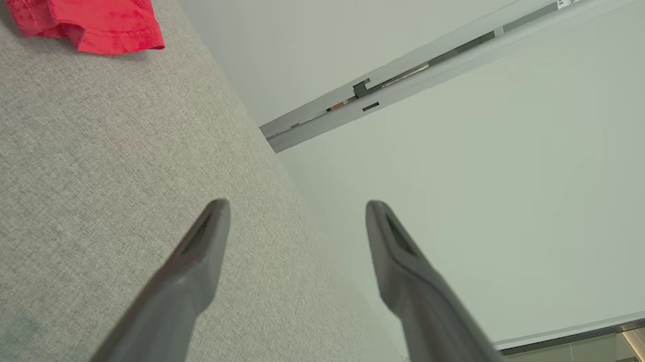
Question: Which of these is closer to the viewer: point 525,200 or point 152,296?
Answer: Pretty sure it's point 152,296.

Question: Given point 322,296 and point 443,250, return the one closer to the camera.
Answer: Point 322,296 is nearer.

Question: Say the depth of point 462,79. Use inches.
Answer: I'd say 27.1 inches.

Question: What distance is point 423,43 from the camera at? Use inches.
Answer: Point 423,43 sits about 25.5 inches away.

Question: Give the depth of point 479,73 relative to the camera. Use inches.
Answer: The camera is 26.8 inches from point 479,73.

Question: Can you estimate how far point 443,250 is from point 322,296? Use inches.
Answer: The distance is about 25.0 inches.

Question: In the actual world, point 152,296 is how far from point 479,73? Use inches.
Answer: 29.1 inches

